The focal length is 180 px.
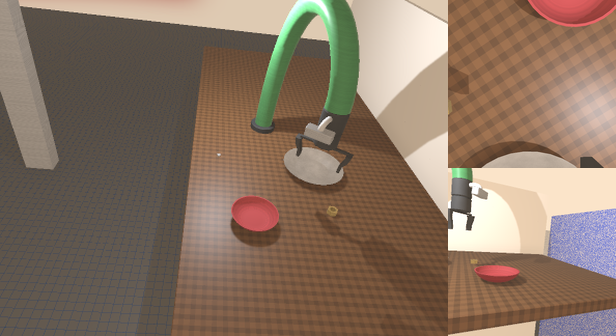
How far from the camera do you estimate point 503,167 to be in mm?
234

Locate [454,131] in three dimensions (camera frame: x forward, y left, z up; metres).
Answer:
(0.236, 0.106, -0.065)

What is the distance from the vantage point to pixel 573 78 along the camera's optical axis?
247mm

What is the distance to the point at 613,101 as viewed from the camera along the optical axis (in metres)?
0.256

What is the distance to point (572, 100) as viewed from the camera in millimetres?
250

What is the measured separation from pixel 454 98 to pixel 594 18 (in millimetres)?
199

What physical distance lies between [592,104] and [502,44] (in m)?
0.144

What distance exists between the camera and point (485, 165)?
222 millimetres

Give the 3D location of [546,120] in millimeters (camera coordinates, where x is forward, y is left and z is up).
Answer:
(249, -19, -49)

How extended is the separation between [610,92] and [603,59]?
4.5cm

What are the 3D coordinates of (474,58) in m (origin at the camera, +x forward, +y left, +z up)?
(0.229, 0.076, 0.033)

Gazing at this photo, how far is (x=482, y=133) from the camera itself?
9.46 inches

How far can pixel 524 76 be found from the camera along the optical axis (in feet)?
0.783

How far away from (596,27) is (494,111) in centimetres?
17.2

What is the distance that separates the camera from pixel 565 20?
221 millimetres

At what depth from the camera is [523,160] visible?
234 mm
